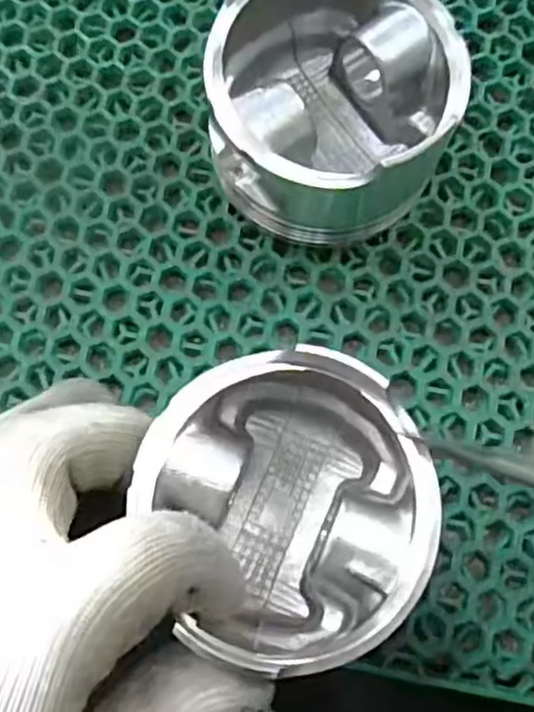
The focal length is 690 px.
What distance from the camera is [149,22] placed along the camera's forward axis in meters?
0.262

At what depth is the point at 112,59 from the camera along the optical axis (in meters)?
0.257

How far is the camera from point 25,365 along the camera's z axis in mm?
229

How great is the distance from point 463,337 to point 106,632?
0.149m

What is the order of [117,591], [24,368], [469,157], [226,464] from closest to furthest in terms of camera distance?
[117,591]
[226,464]
[24,368]
[469,157]

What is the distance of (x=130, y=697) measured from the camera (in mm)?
163

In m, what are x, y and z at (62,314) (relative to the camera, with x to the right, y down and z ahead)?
(-0.070, -0.014, 0.233)

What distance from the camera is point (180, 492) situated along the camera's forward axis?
0.581ft

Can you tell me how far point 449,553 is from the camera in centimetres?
21.6

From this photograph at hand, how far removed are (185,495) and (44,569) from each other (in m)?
0.039

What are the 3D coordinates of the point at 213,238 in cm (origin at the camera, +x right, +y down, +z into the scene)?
(-1.9, -4.1, 24.2)

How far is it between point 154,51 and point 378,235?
11.0cm

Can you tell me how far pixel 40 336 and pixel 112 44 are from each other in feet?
0.380

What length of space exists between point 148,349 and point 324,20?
0.416 ft

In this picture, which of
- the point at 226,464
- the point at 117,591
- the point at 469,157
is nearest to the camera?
the point at 117,591

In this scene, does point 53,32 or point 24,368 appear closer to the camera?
point 24,368

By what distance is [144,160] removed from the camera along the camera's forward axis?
0.811 feet

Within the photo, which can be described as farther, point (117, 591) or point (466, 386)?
point (466, 386)

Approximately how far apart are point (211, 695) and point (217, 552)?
0.033 m

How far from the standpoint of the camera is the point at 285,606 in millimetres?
201

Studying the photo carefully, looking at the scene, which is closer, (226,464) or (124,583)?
(124,583)

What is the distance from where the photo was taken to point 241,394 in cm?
20.6

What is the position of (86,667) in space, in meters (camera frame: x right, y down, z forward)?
(-0.039, 0.066, 0.146)
